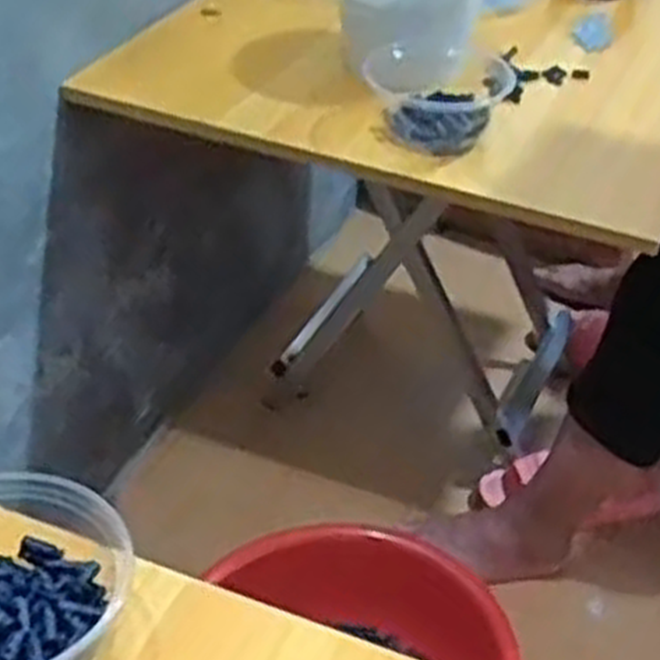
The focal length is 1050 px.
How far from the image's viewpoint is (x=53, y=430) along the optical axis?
117.9 centimetres

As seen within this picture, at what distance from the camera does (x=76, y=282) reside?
115.8 cm

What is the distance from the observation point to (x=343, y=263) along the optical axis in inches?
67.60

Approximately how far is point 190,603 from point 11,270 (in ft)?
1.938

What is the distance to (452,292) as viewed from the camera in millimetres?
1597

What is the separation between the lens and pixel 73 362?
117.6cm

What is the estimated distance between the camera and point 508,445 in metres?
1.300

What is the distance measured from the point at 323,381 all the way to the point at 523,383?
0.972 feet

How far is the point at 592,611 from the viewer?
117.5cm

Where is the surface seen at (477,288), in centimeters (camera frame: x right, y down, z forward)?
(22.1, -5.9, 156.7)

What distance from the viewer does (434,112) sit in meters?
0.973

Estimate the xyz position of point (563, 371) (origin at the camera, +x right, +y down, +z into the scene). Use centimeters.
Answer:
(33.9, 6.2, 150.8)

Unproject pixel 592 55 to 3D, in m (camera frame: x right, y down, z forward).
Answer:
(0.278, -0.286, 1.132)

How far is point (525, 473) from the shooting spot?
51.08 inches

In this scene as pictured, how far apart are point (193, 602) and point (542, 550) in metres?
0.734
